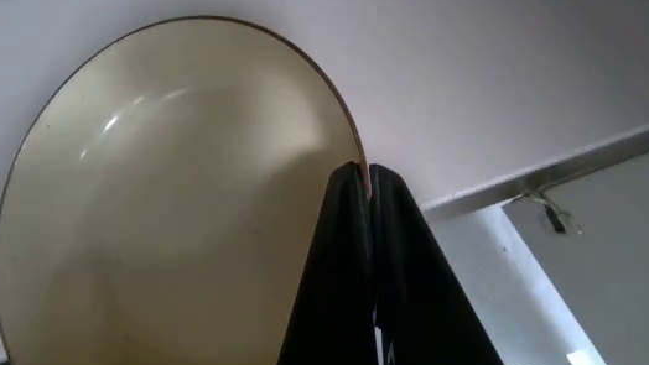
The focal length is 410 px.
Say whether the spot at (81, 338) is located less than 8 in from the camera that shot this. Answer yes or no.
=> Yes
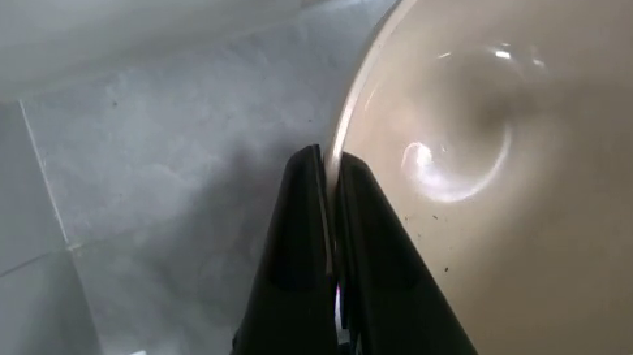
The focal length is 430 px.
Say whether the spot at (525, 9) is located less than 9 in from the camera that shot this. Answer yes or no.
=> Yes
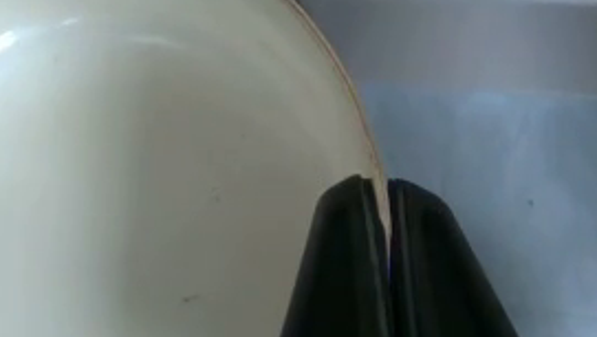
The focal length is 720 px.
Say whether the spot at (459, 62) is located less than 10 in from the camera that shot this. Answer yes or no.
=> No
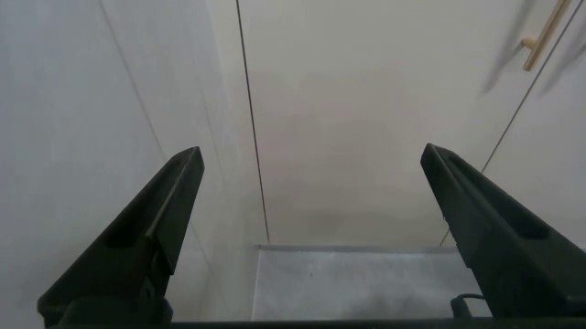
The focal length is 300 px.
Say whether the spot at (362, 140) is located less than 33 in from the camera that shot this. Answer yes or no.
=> Yes
